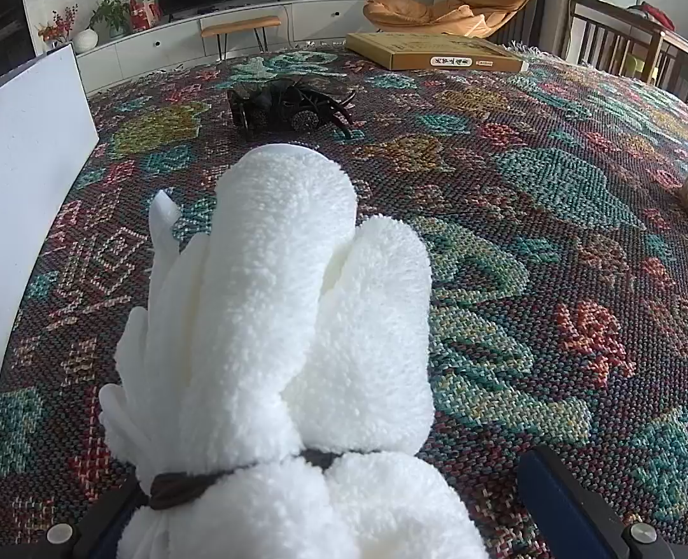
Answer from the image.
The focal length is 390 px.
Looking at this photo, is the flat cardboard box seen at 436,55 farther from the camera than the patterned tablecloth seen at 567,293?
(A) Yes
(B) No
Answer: A
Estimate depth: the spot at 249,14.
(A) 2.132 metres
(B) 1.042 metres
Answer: A
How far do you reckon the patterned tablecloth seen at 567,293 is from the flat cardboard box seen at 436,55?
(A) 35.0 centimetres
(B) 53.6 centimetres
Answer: A
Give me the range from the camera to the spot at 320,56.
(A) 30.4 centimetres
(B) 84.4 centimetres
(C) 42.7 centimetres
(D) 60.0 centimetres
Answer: C
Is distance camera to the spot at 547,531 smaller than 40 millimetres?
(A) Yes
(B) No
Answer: B
